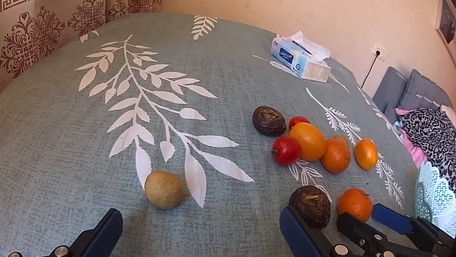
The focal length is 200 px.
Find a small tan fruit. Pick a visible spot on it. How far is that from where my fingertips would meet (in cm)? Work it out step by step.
Where the fingertips would meet: pixel (200, 204), depth ≈ 13.1 cm
Small tan fruit: pixel (164, 188), depth ≈ 12.3 cm
Forward = object depth - fingertip depth = 12.3 - 13.1 = -0.8 cm
Right of the fingertips ≈ -2.3 cm
Down from the fingertips ≈ -1.2 cm
Distance = √(forward² + right² + down²) = √((-0.8)² + (-2.3)² + (-1.2)²) = 2.7 cm
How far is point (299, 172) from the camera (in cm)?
18.3
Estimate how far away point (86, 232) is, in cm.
7.9
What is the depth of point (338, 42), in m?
0.907
